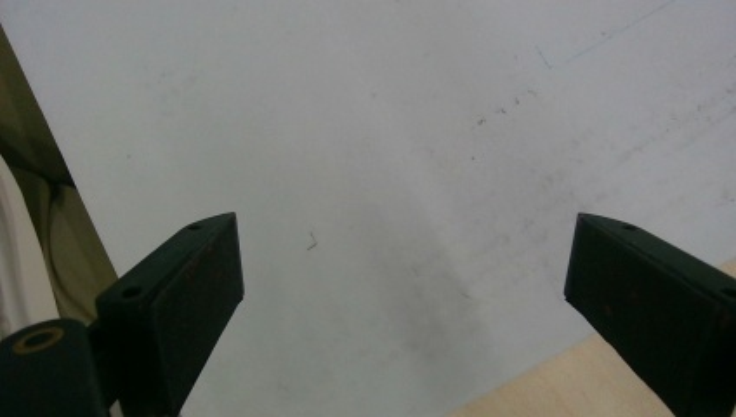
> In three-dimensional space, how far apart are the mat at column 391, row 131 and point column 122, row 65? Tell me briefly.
It comes to 0.155 meters.
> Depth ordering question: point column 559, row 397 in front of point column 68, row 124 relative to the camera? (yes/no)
Yes.
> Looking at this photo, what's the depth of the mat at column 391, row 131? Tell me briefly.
That's 0.194 meters.
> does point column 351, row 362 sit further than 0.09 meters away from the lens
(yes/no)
Yes.
